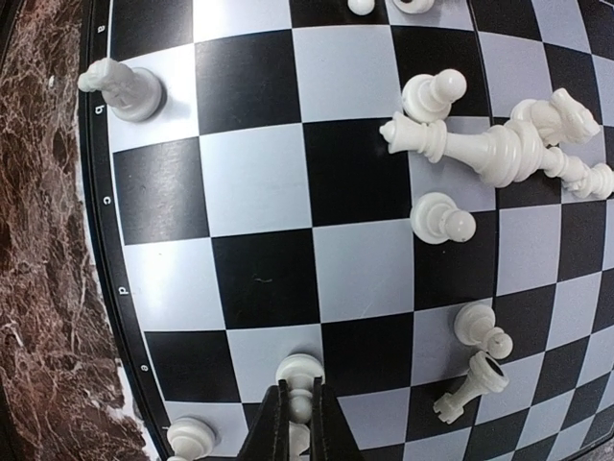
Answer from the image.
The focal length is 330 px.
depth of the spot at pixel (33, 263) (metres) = 0.120
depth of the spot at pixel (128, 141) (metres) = 0.095
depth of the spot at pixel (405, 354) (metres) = 0.106
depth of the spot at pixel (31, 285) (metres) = 0.122
